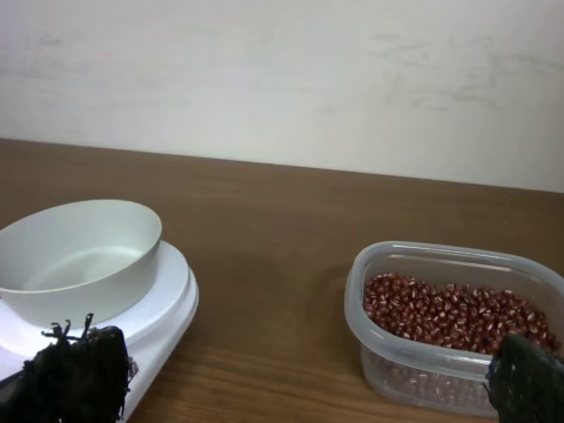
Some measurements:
Q: In reach or out of reach: with a 400mm straight-line reach from the fingertips, is the scale near x=1, y=341 within reach?
A: yes
Q: quick one: in the image, would the bowl near x=66, y=264 go down or up to get to the scale near x=1, y=341?
A: down
Q: right or left: gripper position relative to the bowl near x=66, y=264 in the photo?
A: right
